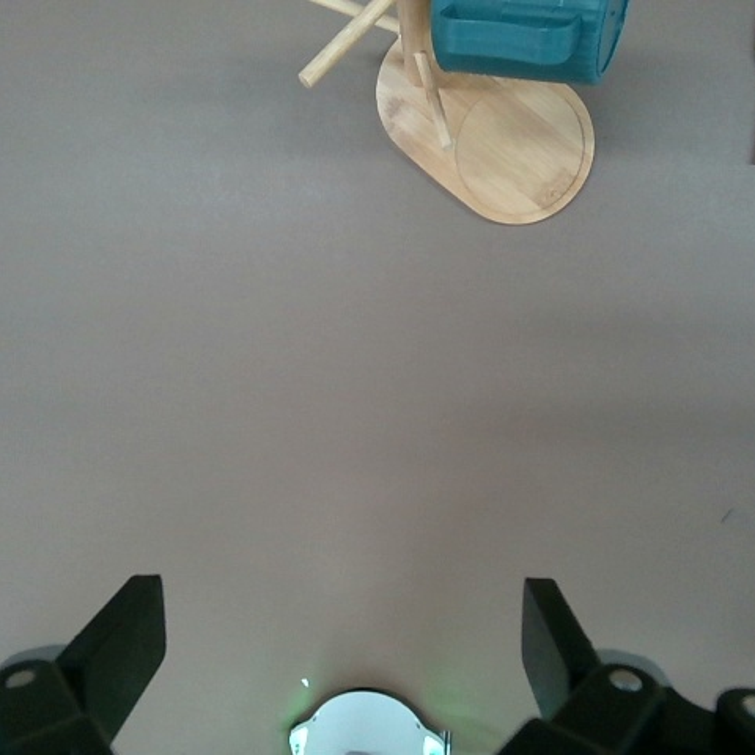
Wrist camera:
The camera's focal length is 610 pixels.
From the tips of the fingers, how far is it to the cup at [524, 40]? About 11.8 in.
